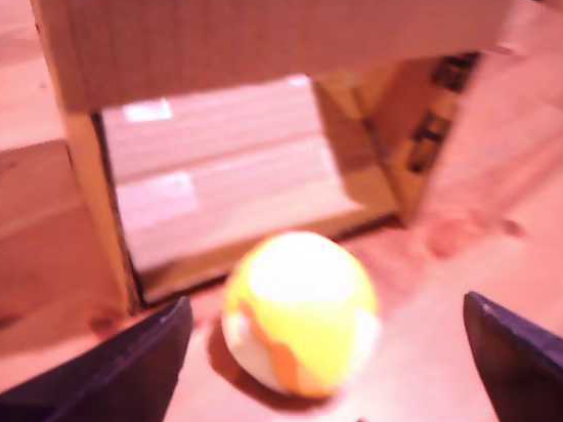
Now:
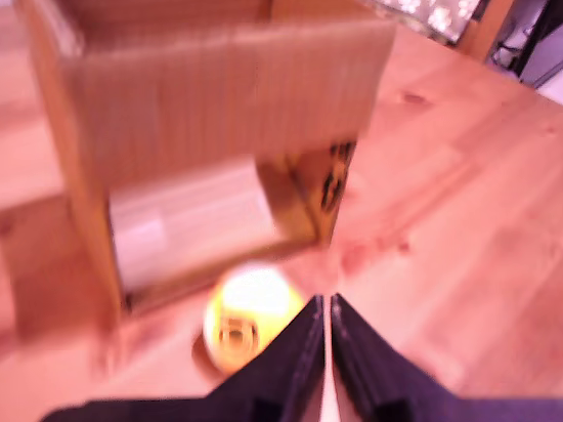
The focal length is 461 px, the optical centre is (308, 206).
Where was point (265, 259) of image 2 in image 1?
[329, 234]
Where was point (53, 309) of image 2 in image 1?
[36, 287]
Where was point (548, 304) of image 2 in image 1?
out of view
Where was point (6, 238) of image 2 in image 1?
out of view
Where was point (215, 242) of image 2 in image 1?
[262, 205]
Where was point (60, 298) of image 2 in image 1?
[48, 272]
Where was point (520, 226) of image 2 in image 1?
out of view
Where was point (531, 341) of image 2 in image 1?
out of view
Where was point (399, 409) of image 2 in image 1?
on the gripper
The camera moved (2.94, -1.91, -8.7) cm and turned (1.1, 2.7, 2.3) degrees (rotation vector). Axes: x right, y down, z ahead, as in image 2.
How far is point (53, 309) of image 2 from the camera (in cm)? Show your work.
Match in image 1: (36, 287)
Lens distortion: small
Without the rotation = (36, 287) rotated by (-1.1, -2.7, -2.3) degrees = (9, 310)
Parallax in x = 9 - 53 = -44 px
Pixels from centre = 9 - 308 = -299 px
Depth = (focal length * move right - pixels from centre * move ahead) / parallax = (461 * 2.94 - (-299) * (-8.7)) / (-44) = (1355.34 - 2601.3) / (-44) = -1245.96 / (-44) = 28.3 cm
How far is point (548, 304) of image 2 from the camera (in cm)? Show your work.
Match in image 1: out of view, so can't triangulate
Depth ≈ 33.7 cm
